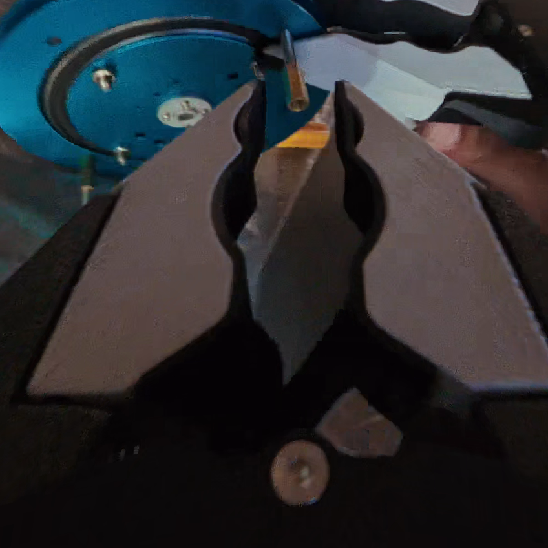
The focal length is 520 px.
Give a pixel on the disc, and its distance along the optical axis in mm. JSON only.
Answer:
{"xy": [125, 25], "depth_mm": 143}

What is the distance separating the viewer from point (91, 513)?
57 millimetres

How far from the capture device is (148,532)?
0.056 m

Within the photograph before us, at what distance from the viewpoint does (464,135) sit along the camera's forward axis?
0.198 metres

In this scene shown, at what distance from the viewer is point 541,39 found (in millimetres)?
191

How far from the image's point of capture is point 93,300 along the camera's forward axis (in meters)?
0.079

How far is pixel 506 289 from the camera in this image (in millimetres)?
77

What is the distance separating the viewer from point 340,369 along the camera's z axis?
0.901ft

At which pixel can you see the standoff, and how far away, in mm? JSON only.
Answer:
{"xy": [295, 83], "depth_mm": 147}
